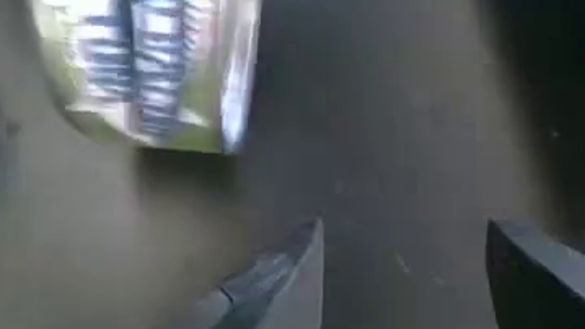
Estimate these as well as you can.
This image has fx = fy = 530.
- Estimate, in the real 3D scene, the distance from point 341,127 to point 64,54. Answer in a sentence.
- I'd say 94 millimetres.
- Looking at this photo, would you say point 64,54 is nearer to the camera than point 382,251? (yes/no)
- yes
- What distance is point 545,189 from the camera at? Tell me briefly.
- Roughly 181 millimetres from the viewpoint.
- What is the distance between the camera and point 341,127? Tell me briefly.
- Looks like 176 millimetres.
